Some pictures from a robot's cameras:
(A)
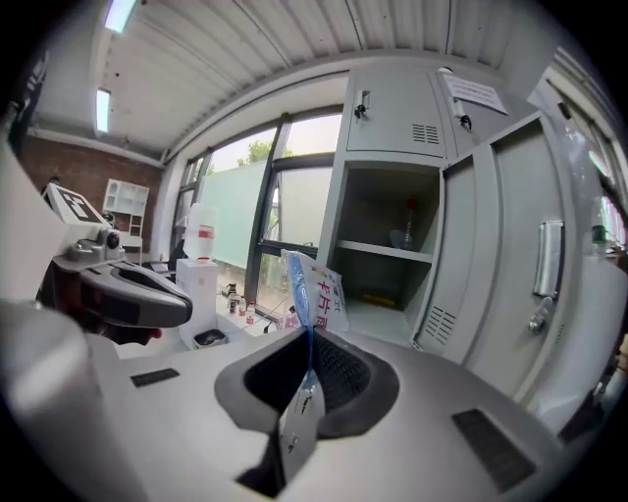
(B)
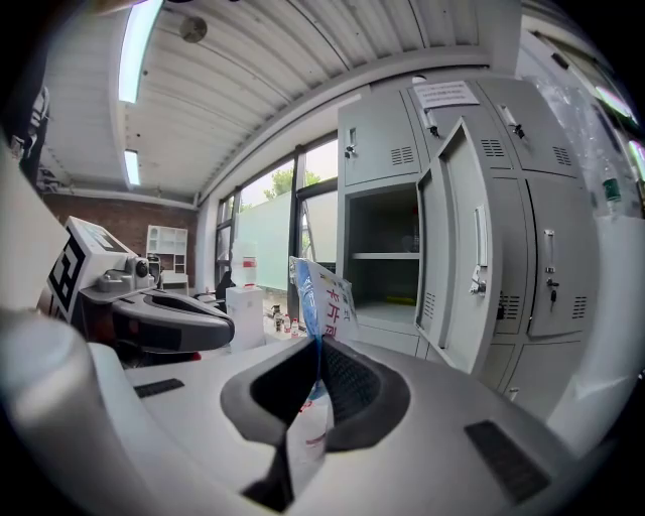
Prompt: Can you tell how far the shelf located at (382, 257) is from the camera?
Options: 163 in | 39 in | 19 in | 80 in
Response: 19 in

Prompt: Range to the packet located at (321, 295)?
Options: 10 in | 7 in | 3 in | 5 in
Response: 5 in

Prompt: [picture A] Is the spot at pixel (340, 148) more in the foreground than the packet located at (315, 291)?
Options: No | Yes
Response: No

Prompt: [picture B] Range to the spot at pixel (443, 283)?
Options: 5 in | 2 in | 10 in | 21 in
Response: 10 in

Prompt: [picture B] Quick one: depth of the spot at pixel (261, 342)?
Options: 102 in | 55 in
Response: 55 in

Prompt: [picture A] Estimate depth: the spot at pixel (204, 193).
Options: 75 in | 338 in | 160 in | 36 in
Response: 75 in

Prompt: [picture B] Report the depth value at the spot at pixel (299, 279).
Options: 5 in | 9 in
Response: 5 in

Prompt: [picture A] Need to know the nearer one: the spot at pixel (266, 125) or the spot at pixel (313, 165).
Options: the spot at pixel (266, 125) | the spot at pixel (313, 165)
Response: the spot at pixel (313, 165)

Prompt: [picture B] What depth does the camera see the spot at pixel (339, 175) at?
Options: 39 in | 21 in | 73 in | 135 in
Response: 21 in

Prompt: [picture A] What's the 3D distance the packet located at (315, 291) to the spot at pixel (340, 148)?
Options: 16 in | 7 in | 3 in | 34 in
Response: 16 in

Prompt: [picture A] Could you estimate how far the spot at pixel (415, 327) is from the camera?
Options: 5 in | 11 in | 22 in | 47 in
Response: 11 in

